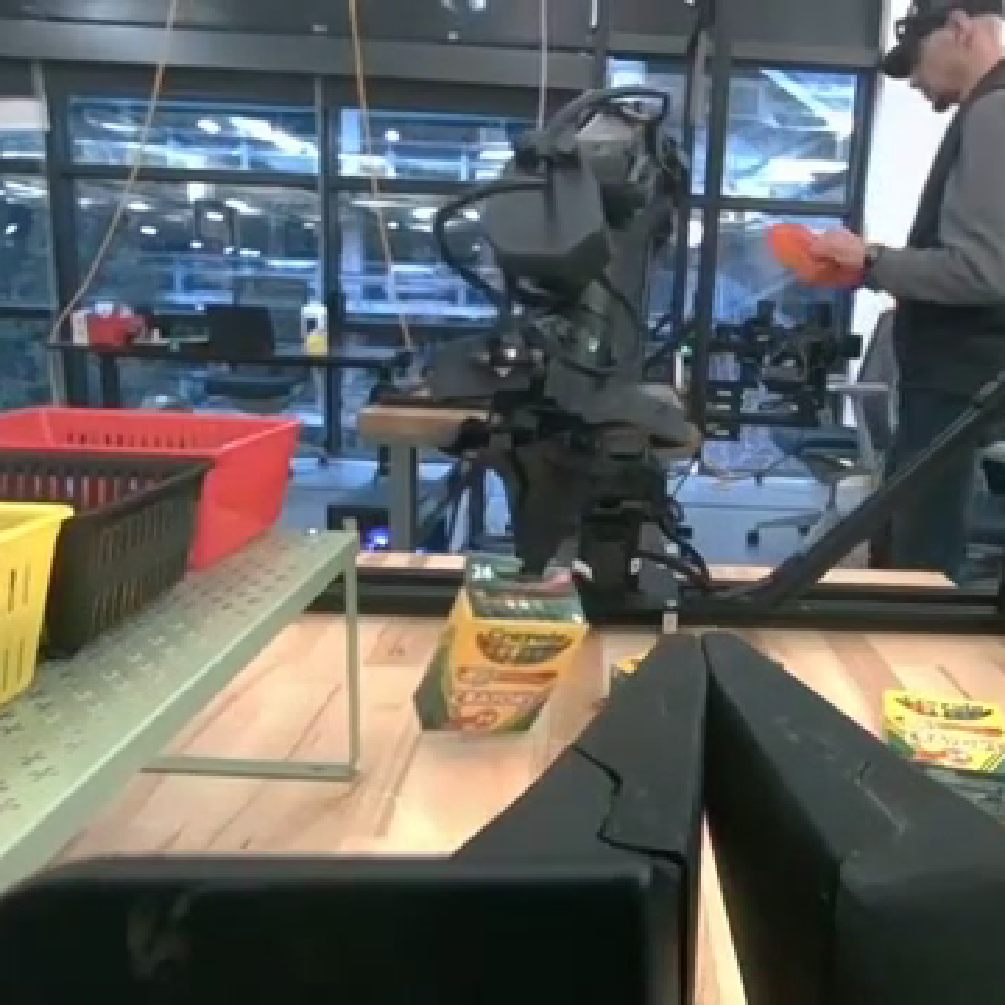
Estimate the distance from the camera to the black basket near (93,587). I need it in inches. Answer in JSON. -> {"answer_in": 12.0}
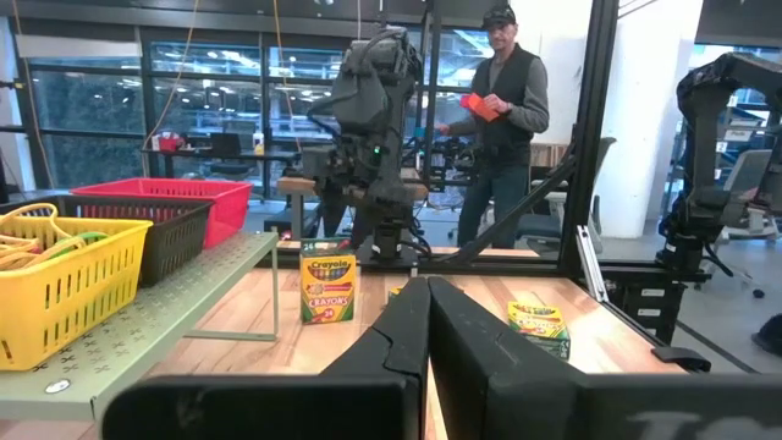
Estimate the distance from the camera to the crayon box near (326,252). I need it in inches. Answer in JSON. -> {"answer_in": 21.6}
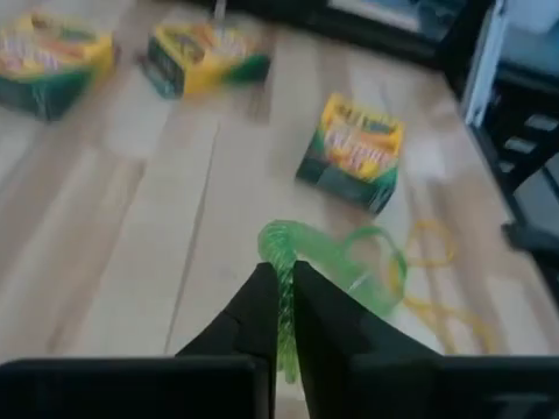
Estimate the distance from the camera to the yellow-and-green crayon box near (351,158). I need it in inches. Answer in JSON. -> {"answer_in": 11.6}
